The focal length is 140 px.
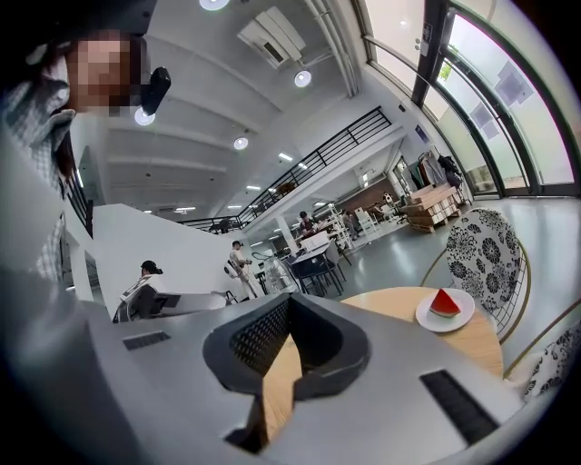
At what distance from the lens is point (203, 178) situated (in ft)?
16.48

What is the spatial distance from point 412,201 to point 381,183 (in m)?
3.56

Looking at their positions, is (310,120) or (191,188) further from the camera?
(191,188)

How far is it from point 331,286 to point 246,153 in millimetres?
5289

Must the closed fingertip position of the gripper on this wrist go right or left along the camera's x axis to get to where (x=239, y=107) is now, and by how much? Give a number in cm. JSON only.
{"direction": "left", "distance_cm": 157.2}

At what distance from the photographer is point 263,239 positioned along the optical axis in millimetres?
6325

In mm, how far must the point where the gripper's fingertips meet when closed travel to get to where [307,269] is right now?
2364

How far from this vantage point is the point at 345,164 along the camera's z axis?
3.78m

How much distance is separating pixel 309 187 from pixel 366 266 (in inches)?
120.73

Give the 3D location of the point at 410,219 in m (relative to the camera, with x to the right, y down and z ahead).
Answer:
(2.827, -0.197, 2.625)

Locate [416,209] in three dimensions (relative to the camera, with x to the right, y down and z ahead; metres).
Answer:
(2.468, -0.361, 2.133)

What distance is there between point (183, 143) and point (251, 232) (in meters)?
4.39

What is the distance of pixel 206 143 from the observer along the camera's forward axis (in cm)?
390.9

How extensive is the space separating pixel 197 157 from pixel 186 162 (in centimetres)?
44.5

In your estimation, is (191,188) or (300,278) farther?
(191,188)

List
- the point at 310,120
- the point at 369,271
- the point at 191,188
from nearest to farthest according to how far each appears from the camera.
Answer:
the point at 369,271
the point at 310,120
the point at 191,188

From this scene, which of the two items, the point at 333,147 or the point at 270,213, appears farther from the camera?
the point at 270,213

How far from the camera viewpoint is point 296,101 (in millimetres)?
3706

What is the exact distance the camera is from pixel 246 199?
625.3 centimetres

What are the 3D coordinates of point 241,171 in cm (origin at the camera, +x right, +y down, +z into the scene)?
(-205.4, -234.7, 529.5)

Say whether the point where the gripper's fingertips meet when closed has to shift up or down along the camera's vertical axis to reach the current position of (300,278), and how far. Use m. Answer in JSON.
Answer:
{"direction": "down", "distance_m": 0.831}

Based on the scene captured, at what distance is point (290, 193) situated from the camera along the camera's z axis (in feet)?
15.55

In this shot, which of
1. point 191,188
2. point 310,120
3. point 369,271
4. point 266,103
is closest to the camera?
point 369,271

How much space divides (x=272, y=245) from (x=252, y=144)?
4.26m

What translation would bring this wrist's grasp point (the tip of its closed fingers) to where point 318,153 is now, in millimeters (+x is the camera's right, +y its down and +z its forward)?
(928, -2543, 4104)

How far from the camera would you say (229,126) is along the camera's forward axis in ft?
12.34

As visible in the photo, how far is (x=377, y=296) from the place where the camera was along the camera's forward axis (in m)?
0.42
